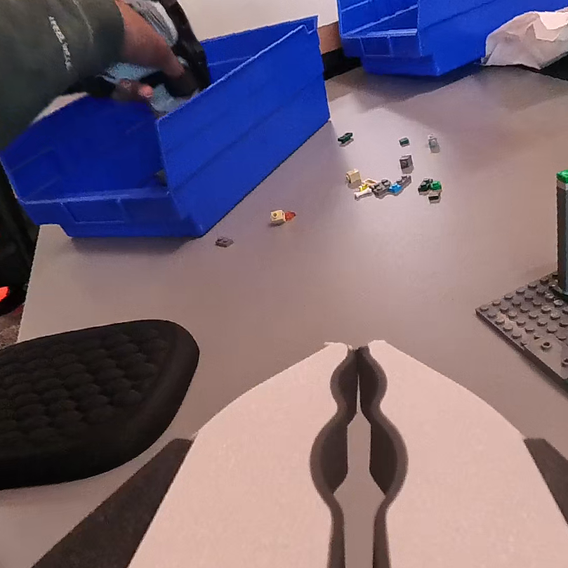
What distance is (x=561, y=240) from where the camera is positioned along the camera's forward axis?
0.281 meters

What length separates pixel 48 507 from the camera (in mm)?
301

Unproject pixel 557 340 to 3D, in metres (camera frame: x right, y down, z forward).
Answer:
(0.138, 0.029, 0.269)

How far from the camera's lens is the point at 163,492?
0.275ft

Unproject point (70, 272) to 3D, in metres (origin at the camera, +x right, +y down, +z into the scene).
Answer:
(-0.192, -0.003, 0.567)

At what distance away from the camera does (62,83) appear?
50.9 centimetres

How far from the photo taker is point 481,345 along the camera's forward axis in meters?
0.294

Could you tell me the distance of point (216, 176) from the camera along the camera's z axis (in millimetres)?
559

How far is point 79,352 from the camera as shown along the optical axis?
1.284 feet

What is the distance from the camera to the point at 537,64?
2.044 ft

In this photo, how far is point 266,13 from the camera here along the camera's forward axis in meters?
1.170
